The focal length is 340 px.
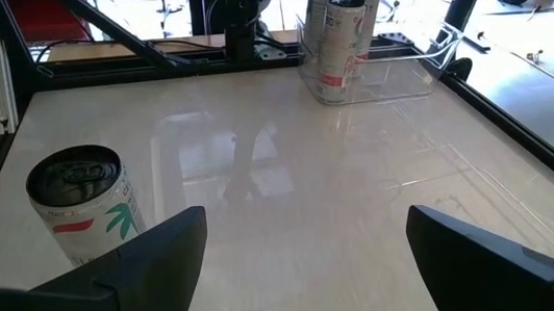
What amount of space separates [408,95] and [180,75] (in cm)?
42.1

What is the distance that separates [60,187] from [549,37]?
4.092 m

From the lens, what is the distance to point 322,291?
32.7 centimetres

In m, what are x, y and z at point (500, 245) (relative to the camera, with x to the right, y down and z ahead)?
(0.050, 0.020, 0.074)

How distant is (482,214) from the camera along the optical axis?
0.408 m

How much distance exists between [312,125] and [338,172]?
4.25 inches

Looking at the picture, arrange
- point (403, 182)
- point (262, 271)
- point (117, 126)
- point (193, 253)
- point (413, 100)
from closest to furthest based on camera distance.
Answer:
point (193, 253), point (262, 271), point (403, 182), point (117, 126), point (413, 100)

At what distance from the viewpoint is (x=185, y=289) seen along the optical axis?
88mm

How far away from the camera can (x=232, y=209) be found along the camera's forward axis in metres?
0.399

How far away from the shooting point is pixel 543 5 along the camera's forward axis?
12.233 ft

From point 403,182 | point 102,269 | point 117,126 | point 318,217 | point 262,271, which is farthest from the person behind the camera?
point 117,126

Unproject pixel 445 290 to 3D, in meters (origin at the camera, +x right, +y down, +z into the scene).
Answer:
(0.043, 0.035, 0.085)

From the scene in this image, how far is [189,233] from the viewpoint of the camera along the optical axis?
0.089m

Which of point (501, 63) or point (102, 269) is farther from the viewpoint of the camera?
point (501, 63)

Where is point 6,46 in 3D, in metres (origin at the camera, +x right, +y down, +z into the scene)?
(-0.421, -0.170, 0.525)

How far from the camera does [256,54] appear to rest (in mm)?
662

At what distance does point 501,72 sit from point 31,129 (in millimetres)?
2938

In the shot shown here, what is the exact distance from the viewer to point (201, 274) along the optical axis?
0.335 meters

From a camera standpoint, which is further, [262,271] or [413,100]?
[413,100]

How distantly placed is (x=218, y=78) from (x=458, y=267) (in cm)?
59.8

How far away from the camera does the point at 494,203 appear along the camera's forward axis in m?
0.424

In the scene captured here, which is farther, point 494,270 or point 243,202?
point 243,202

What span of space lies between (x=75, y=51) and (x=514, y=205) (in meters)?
0.793
